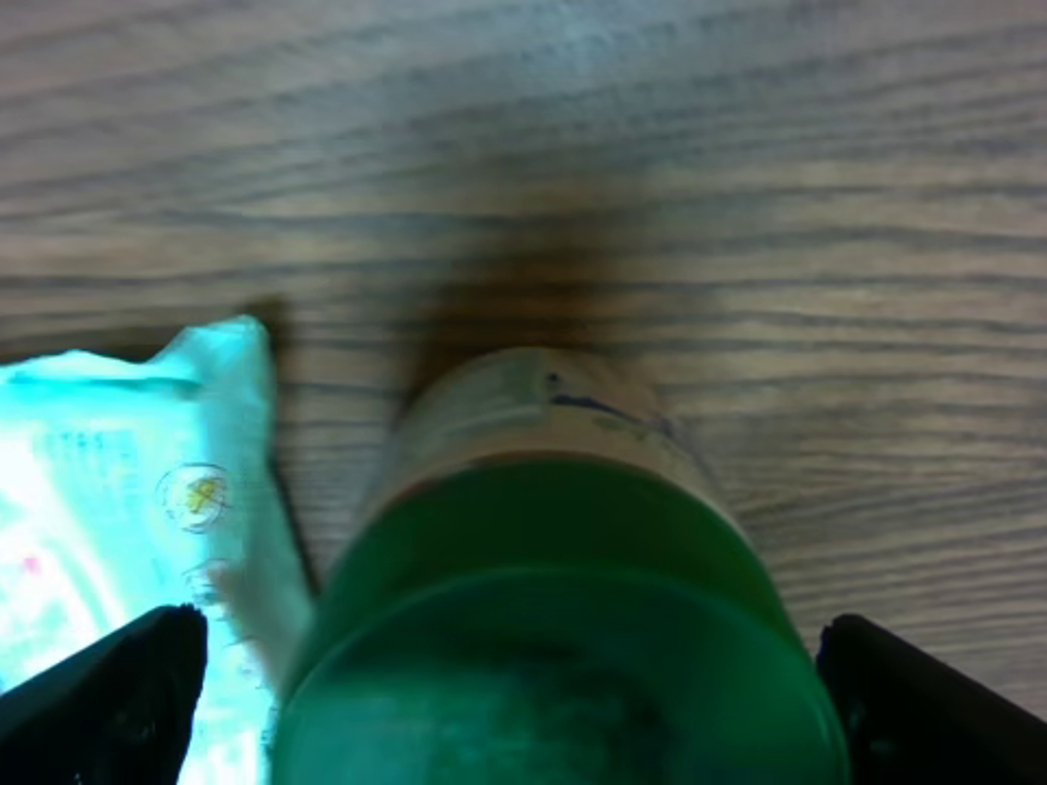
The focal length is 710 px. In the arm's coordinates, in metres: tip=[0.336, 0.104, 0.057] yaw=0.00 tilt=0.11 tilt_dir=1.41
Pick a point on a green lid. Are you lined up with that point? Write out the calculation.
Green lid: pixel (552, 642)
Spot straight below the gripper: (511, 458)
Error right in the image: about 0.003 m
Error up in the image: about 0.019 m (measured in the arm's xy plane; from this camera angle, the point appears below the landing spot)
Image right, in the arm's axes = (cos(yaw), sin(yaw)) = (cos(0.00), sin(0.00)) = (1.000, 0.000)
Image up, in the arm's axes = (-sin(yaw), cos(yaw)) = (0.000, 1.000)
Move = error right * image right + error up * image up = 0.003 * (1.000, 0.000) + 0.019 * (0.000, 1.000) = (0.003, 0.019) m
Goal = tip + move = (0.336, 0.104) + (0.003, 0.019) = (0.339, 0.123) m
Length of the move = sqrt(0.003^2 + 0.019^2) = 0.019 m
Lined up (within 0.02 m)? 0.019 < 0.02, so yes
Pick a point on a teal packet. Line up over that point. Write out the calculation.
Teal packet: pixel (77, 459)
Spot straight below the gripper: (511, 458)
Error right in the image: about -0.079 m
Error up in the image: about 0.011 m
Image right, in the arm's axes = (cos(yaw), sin(yaw)) = (cos(0.00), sin(0.00)) = (1.000, 0.000)
Image up, in the arm's axes = (-sin(yaw), cos(yaw)) = (0.000, 1.000)
Move = error right * image right + error up * image up = -0.079 * (1.000, 0.000) + 0.011 * (0.000, 1.000) = (-0.079, 0.011) m
Goal = tip + move = (0.336, 0.104) + (-0.079, 0.011) = (0.257, 0.115) m
Length of the move = sqrt((-0.079)^2 + 0.011^2) = 0.080 m
Lined up already (within 0.02 m)? 0.080 >= 0.02, so no
